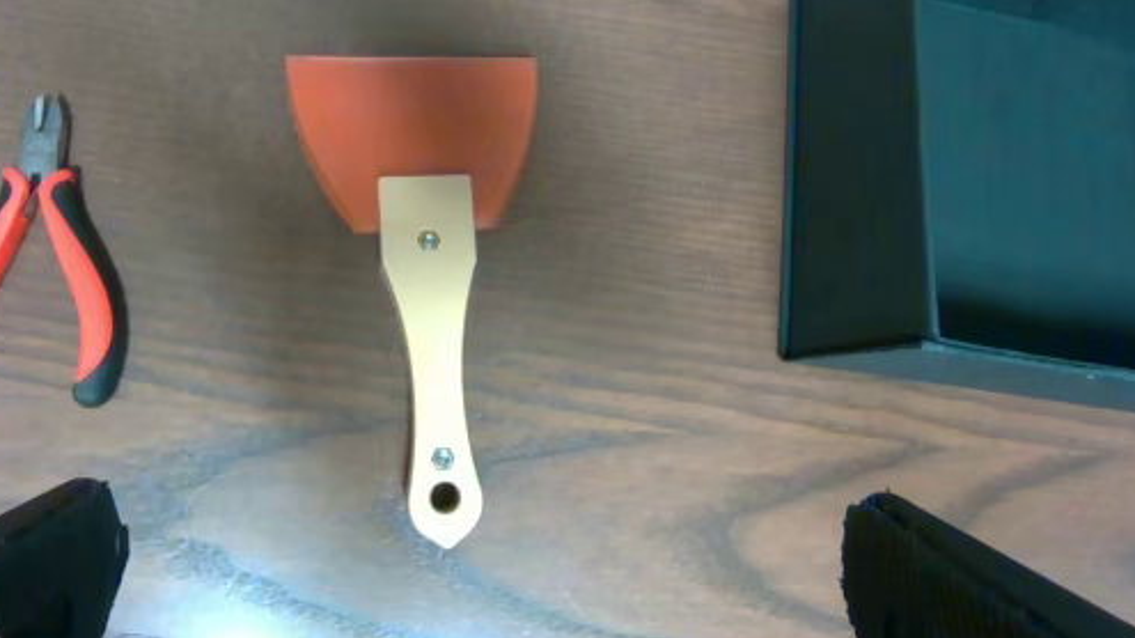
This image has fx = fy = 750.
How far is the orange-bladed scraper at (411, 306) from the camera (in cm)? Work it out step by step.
Real span ≈ 16.8 cm
Edges: (411, 58), (411, 517)
Span in the image = 517 - 58 = 459 px
Distance from the camera = focal length * real span / span in the image = 750 * 16.8 / 459 = 27.5 cm
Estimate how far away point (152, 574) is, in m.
0.244
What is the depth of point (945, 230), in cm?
31.8
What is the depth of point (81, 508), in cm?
8.7
